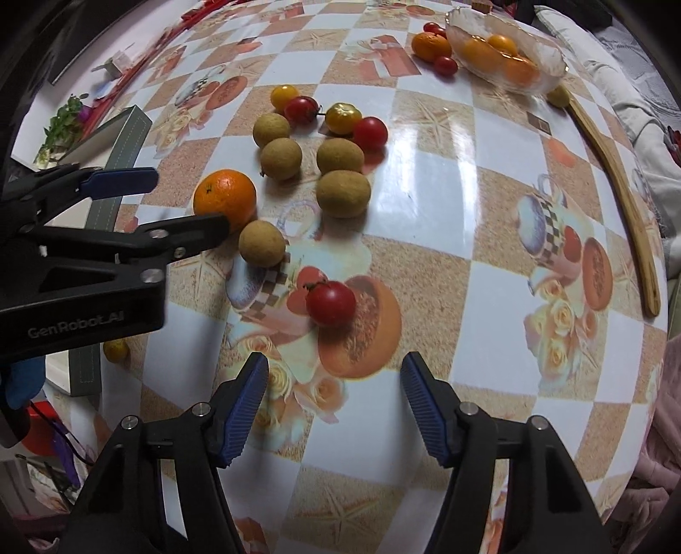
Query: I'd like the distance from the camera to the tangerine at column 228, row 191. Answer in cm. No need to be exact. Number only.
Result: 13
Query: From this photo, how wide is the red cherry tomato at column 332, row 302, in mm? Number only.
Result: 23
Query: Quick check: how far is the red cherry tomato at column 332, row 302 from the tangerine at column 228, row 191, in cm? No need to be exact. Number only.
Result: 8
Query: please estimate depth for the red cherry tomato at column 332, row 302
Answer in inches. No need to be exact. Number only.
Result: 5
